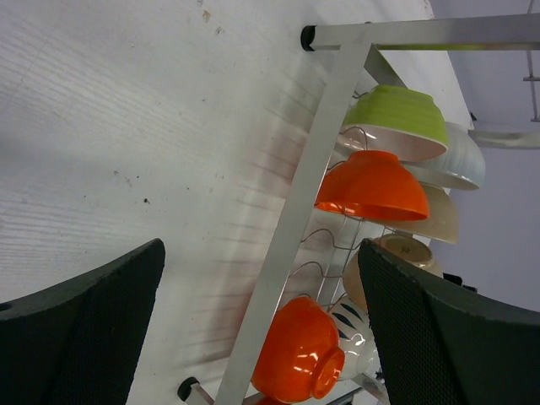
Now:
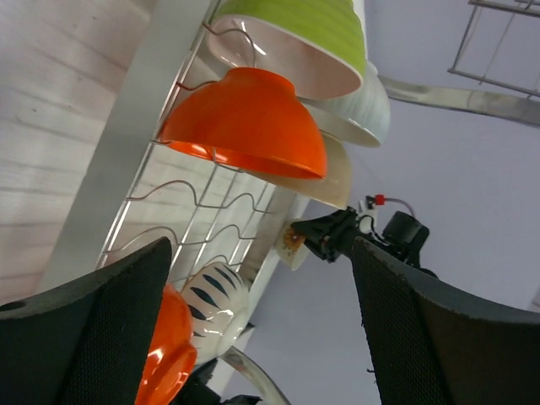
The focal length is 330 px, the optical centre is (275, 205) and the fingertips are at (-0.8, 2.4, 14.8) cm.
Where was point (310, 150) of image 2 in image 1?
[414, 197]
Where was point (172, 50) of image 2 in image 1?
[323, 152]
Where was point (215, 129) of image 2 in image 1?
[346, 192]
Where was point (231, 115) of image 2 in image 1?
[357, 182]
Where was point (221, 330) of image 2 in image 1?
[358, 351]
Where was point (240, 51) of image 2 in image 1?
[357, 139]
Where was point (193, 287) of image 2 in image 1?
[334, 312]
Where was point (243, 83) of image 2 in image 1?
[361, 159]
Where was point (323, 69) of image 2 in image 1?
[418, 141]
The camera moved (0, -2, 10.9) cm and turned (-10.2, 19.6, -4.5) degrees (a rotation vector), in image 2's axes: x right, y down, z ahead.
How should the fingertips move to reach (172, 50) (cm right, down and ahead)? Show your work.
In image 1: (323, 152)
Lens distortion: small
With the camera's turn undone = (323, 152) rotated by (10.2, -19.6, 4.5) degrees = (215, 88)
Disparity in x = 215 - 172 = 43 px
Pixels from centre = 215 - 275 = -60 px
Depth = (focal length × move right - pixels from centre × move ahead) / disparity = (330 × 0 - (-60) × 10.9) / 43 = (0 - (-654)) / 43 = 654 / 43 = 15.2 cm
Right of the camera = (x - centre x) × depth / focal length = (172 - 275) × 15.2 / 330 = -4.7 cm
Down from the camera = (y - centre y) × depth / focal length = (50 - 205) × 15.2 / 330 = -7.1 cm
Offset = (right, down, depth) - fingertips = (-4.7, -7.1, 15.2) - (-0.8, 2.4, 14.8) = (-3.9, -9.5, 0.4) cm
Between the fingers? no
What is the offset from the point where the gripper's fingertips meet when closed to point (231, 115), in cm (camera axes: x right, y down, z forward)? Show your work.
In image 1: (357, 182)
Lens distortion: small
With the camera's turn undone = (357, 182) rotated by (10.2, -19.6, 4.5) degrees = (247, 125)
Disparity in x = 247 - 231 = 16 px
Pixels from centre = 247 - 275 = -28 px
Depth = (focal length × move right - pixels from centre × move ahead) / disparity = (330 × 0 - (-28) × 10.9) / 16 = (0 - (-305.2)) / 16 = 305.2 / 16 = 19.1 cm
Right of the camera = (x - centre x) × depth / focal length = (231 - 275) × 19.1 / 330 = -2.5 cm
Down from the camera = (y - centre y) × depth / focal length = (115 - 205) × 19.1 / 330 = -5.2 cm
Offset = (right, down, depth) - fingertips = (-2.5, -5.2, 19.1) - (-0.8, 2.4, 14.8) = (-1.7, -7.6, 4.3) cm
Between the fingers? no
